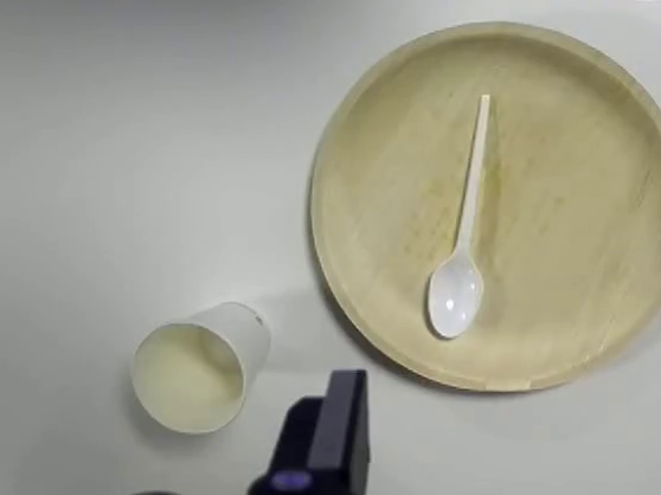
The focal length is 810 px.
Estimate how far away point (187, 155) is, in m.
0.58
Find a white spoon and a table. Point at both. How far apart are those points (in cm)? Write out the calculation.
White spoon: pixel (455, 295), depth ≈ 56.1 cm
Table: pixel (0, 160), depth ≈ 59.3 cm
Difference across the image ≈ 34.6 cm
Depth difference = 59.3 - 56.1 = 3.2 cm
Total distance = sqrt(difference across the image^2 + depth difference^2) = sqrt(34.6^2 + 3.2^2) = 34.7 cm
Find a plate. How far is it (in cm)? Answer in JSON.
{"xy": [591, 220], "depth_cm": 55.0}
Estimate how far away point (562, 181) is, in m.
0.55
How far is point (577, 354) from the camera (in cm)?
56.3
